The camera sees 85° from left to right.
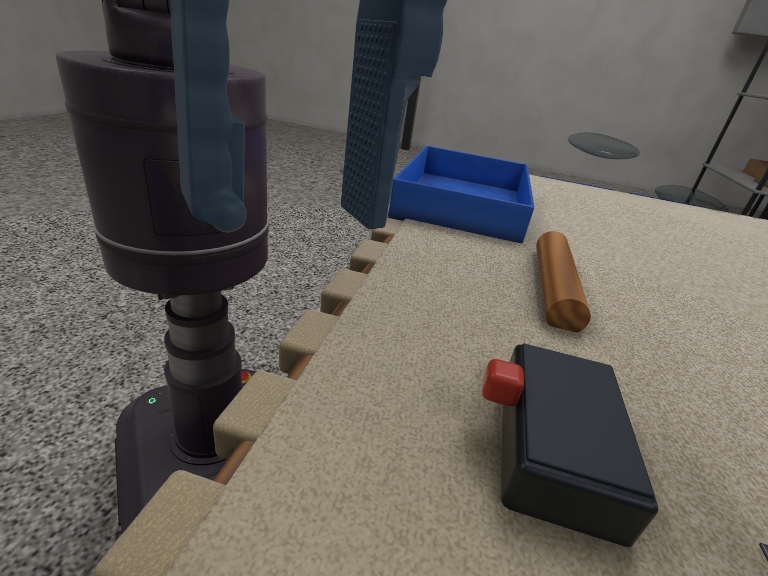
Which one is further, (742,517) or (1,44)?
(1,44)

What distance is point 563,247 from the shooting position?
0.760 m

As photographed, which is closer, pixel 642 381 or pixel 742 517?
pixel 742 517

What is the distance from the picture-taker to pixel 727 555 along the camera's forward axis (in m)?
0.348

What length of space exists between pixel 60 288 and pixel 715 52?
5976mm

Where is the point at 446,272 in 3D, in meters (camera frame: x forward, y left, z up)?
(0.729, -0.109, 0.027)

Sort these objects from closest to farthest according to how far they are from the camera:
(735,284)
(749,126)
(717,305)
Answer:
(717,305) → (735,284) → (749,126)

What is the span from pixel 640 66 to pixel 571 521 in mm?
5594

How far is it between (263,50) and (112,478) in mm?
5716

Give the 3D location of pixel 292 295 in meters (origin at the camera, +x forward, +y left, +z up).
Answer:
(2.053, 0.448, -0.037)

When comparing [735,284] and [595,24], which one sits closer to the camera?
[735,284]

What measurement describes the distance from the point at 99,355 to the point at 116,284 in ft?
1.703

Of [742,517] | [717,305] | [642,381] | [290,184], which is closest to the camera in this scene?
[742,517]

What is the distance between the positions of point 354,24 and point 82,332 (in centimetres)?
487.8

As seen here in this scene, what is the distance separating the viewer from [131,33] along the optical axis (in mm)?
548

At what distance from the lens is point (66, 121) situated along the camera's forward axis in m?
4.346

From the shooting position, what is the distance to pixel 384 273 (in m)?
0.696

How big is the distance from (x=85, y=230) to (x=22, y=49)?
3.258 meters

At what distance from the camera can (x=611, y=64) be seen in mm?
4605

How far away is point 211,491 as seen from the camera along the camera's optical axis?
34.1cm

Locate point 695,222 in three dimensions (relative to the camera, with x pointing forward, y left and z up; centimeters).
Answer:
(120.5, -89.5, 18.8)

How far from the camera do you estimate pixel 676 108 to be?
182.52 inches

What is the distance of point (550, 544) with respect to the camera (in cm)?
33.7
